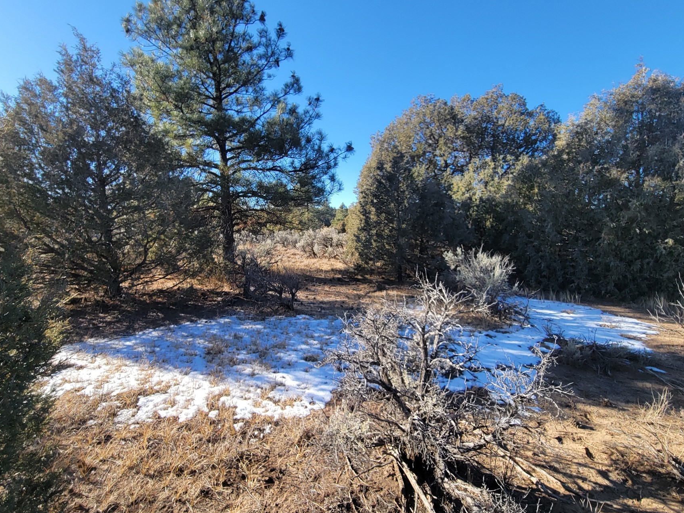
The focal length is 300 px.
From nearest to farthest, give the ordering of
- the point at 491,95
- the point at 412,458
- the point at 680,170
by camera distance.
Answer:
the point at 412,458
the point at 680,170
the point at 491,95

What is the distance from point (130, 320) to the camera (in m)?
5.87

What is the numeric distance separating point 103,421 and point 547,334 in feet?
23.0

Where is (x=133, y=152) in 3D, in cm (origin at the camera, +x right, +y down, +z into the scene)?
(-456, -225, 614)

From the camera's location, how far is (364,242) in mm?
10301

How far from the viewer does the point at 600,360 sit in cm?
487

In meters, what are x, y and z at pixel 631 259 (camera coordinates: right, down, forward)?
(8.38, 0.13, 9.57)

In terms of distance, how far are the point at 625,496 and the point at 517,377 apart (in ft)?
5.01

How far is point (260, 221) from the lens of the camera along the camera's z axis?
368 inches

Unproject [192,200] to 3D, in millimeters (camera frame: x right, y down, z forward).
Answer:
(-3582, -1304, 6806)

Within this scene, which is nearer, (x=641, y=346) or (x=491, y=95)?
(x=641, y=346)

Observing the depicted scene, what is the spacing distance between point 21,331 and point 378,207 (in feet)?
30.7

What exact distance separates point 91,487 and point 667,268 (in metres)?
13.1

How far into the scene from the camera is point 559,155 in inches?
443

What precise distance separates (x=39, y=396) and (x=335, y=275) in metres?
9.98

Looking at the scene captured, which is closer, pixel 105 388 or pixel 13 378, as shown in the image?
pixel 13 378

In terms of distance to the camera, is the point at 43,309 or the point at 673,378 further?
the point at 673,378

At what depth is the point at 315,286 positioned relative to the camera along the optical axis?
975 centimetres

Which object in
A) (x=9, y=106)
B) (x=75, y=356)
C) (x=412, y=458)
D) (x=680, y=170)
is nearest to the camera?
(x=412, y=458)

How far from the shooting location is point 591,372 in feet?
15.5

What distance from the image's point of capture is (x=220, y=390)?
3.52 m

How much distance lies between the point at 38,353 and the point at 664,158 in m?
13.7

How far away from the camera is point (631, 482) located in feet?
8.49
